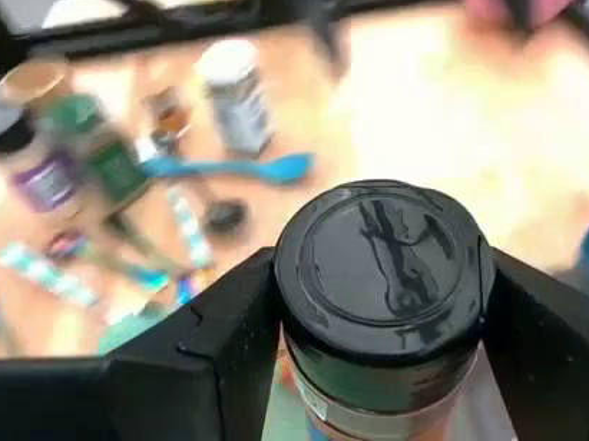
If this photo were mirrored left-to-right, would the black cap located at (x=2, y=125) then appear to the left of the white-lidded jar located at (x=228, y=63)?
no

Would shifting the black cap located at (x=2, y=125) to the right, in the camera's view, reduce its clearance from the white-lidded jar located at (x=228, y=63)?
yes

